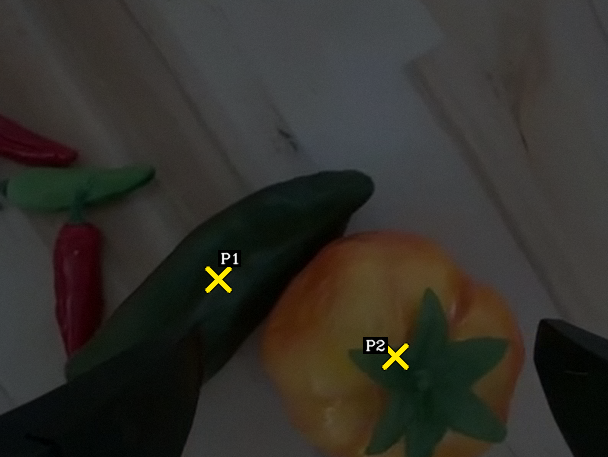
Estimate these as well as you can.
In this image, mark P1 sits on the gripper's left.
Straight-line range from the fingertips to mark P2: 1 inch.
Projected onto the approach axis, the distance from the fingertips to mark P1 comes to 2 inches.
